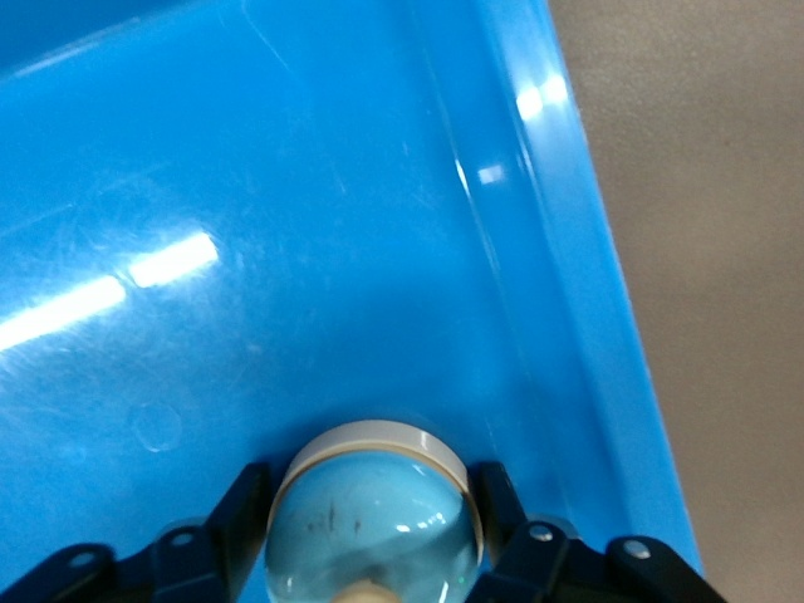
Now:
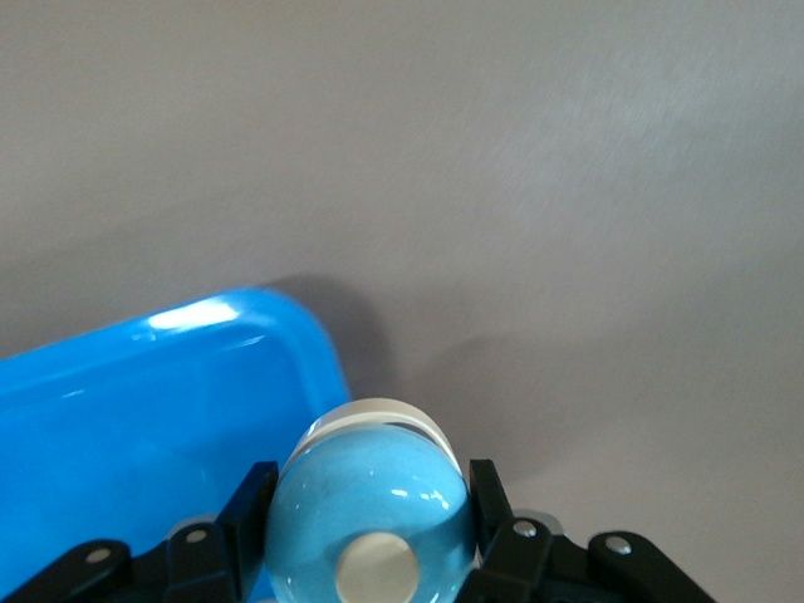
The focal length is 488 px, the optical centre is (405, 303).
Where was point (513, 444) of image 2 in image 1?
[758, 124]
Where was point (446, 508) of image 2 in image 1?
moved
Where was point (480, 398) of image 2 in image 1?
[708, 46]
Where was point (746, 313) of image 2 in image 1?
out of view
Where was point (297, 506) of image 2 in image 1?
moved
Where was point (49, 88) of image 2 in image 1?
out of view
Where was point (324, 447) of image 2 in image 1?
moved
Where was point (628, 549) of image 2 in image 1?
on the gripper
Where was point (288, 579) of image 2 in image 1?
moved
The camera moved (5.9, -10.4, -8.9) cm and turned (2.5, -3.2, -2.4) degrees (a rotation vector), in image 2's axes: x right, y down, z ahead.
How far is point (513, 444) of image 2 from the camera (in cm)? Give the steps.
In image 1: (758, 124)
Lens distortion: small
Corrected for the turn = (758, 124) rotated by (-2.5, 3.2, 2.4) degrees = (803, 156)
Shift in x = 803 - 513 = 290 px
Pixels from centre = 803 - 405 = 398 px
Depth = (focal length * move right - pixels from centre * move ahead) / shift = (488 * 5.9 - 398 * (-8.9)) / 290 = (2879.2 - (-3542.2)) / 290 = 6421.4 / 290 = 22.1 cm
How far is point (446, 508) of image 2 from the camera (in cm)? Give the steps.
In image 1: it moved, so can't triangulate
Depth by eye: about 12.3 cm
